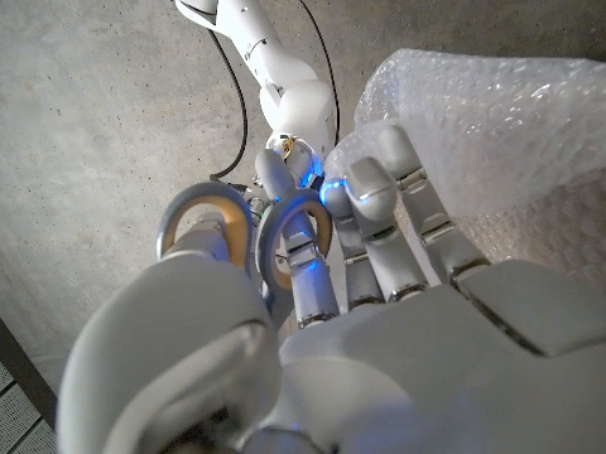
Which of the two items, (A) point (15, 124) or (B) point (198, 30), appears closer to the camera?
(B) point (198, 30)

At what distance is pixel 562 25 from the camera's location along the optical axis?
75.7 centimetres

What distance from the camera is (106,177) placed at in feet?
3.136

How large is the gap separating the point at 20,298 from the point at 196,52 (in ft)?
3.742

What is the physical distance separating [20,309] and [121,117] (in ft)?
2.940

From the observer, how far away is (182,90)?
33.66 inches

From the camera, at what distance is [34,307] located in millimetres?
1153

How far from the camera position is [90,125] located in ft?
2.967

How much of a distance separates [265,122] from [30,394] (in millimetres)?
1484

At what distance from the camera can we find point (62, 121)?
2.971 feet

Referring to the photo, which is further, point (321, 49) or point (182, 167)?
point (182, 167)

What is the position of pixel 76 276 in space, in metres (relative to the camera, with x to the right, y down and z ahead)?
(-0.869, 0.178, 1.093)

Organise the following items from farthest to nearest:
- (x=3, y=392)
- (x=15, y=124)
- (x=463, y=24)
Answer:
(x=3, y=392) > (x=15, y=124) > (x=463, y=24)

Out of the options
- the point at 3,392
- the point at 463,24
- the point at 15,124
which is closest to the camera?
the point at 463,24

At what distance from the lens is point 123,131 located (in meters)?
0.904

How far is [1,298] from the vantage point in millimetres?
1144

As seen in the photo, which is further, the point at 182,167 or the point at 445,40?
the point at 182,167

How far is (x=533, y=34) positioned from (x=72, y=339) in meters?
1.904

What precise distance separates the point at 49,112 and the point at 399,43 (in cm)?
107.5

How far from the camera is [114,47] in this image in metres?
0.831

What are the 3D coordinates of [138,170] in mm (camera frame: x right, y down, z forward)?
(-542, -169, 942)

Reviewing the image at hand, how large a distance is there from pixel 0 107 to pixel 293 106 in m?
1.096

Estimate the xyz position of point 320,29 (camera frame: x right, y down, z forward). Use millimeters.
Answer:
(49, -508, 800)
